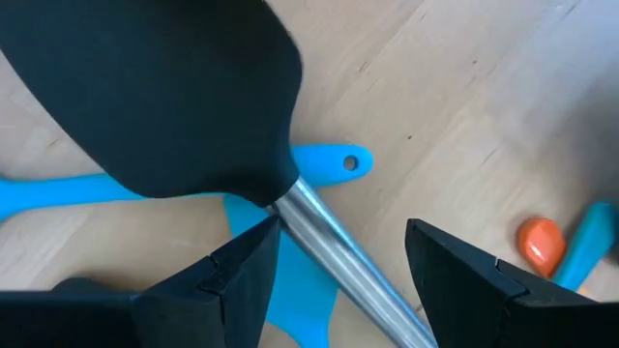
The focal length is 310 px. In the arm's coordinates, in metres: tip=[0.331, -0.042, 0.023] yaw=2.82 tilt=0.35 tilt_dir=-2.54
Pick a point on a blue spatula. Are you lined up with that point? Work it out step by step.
Blue spatula: at (319, 159)
Where the gripper would land: (331, 223)
Gap right in the picture ≈ -0.002 m
Gap up in the picture ≈ 0.025 m
Picture right, in the arm's axes = (cos(yaw), sin(yaw)) = (cos(2.82), sin(2.82)) = (-0.949, 0.316)
Picture up, in the arm's axes = (-sin(yaw), cos(yaw)) = (-0.316, -0.949)
Move = gap right × picture right + gap up × picture up = -0.002 × (-0.949, 0.316) + 0.025 × (-0.316, -0.949) = (-0.006, -0.024) m
New position = tip + move = (0.331, -0.042) + (-0.006, -0.024) = (0.325, -0.066) m
Distance to move = √((-0.006)² + (-0.024)²) = 0.025 m
Lined up (within 0.02 m)? 0.025 ≥ 0.02, so no
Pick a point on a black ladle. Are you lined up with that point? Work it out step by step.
Black ladle: at (155, 92)
Where the gripper would land: (331, 223)
Gap right in the picture ≈ -0.061 m
Gap up in the picture ≈ 0.047 m
Picture right, in the arm's axes = (cos(yaw), sin(yaw)) = (cos(2.82), sin(2.82)) = (-0.949, 0.316)
Picture up, in the arm's axes = (-sin(yaw), cos(yaw)) = (-0.316, -0.949)
Move = gap right × picture right + gap up × picture up = -0.061 × (-0.949, 0.316) + 0.047 × (-0.316, -0.949) = (0.043, -0.064) m
New position = tip + move = (0.331, -0.042) + (0.043, -0.064) = (0.374, -0.106) m
Distance to move = √(0.043² + (-0.064)²) = 0.077 m
Lined up (within 0.02 m)? 0.077 ≥ 0.02, so no
